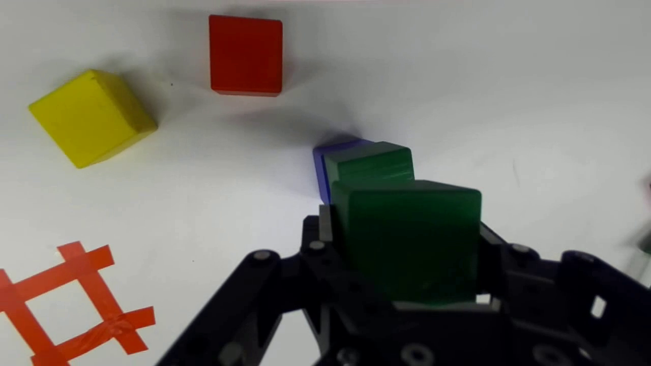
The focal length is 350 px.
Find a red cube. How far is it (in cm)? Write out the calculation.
Position in the image: (245, 37)
Opposite edges: (210, 55), (281, 56)
Size in the image = √((281 - 210)² + (56 - 55)²) = 71 px
Real size ≈ 4.9 cm
Distance = focal length × real size / size in the image = 350 × 4.9 / 71 = 24.2 cm
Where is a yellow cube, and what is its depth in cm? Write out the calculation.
Position in the image: (93, 118)
Opposite edges: (54, 140), (132, 93)
Size in the image = √((132 - 54)² + (140 - 93)²) = 91 px
Real size ≈ 6.2 cm
Distance = focal length × real size / size in the image = 350 × 6.2 / 91 = 23.8 cm
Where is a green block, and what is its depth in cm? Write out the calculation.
Position in the image: (408, 220)
Opposite edges: (342, 242), (477, 242)
Size in the image = 477 - 342 = 135 px
Real size ≈ 5.2 cm
Distance = focal length × real size / size in the image = 350 × 5.2 / 135 = 13.5 cm
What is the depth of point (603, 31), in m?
0.341
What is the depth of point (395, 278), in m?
0.133
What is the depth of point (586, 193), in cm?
37.7
